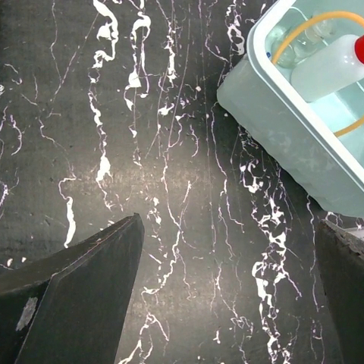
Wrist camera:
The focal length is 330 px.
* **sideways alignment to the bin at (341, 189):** 0.133m right
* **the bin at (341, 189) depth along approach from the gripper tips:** 0.165m
